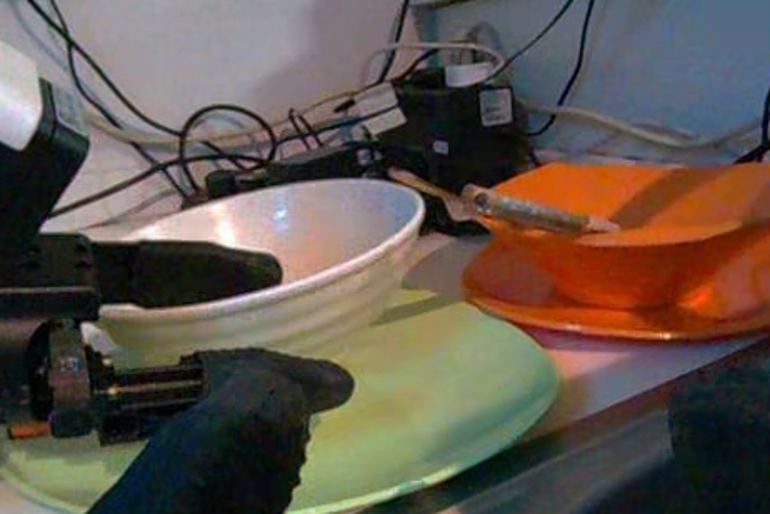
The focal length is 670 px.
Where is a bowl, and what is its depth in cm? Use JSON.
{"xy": [657, 197], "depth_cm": 46.0}
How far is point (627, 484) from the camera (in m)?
0.258
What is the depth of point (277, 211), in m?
0.367
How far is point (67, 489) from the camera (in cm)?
23.8
